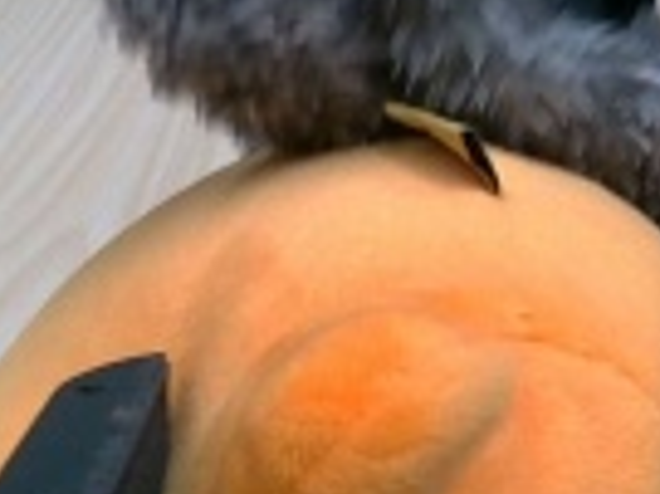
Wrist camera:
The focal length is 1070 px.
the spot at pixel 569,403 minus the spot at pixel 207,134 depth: -275 mm
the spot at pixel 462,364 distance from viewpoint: 81 mm
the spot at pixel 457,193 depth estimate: 114 mm
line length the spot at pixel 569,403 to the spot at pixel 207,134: 286 mm
